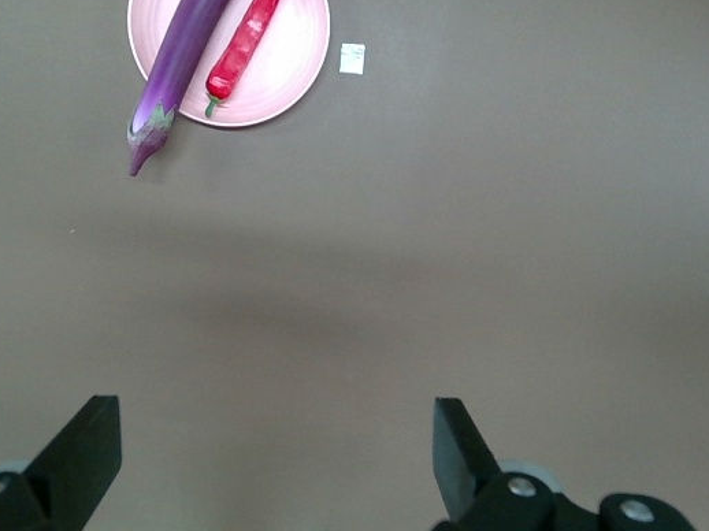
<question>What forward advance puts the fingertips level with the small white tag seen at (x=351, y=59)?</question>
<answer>approximately 40.2 cm</answer>
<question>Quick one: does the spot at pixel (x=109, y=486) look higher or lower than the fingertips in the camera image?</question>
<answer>lower</answer>
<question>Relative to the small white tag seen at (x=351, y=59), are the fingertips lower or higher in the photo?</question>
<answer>lower</answer>
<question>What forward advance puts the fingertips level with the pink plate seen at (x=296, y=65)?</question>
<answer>approximately 39.3 cm</answer>
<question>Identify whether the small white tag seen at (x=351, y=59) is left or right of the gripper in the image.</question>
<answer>right</answer>
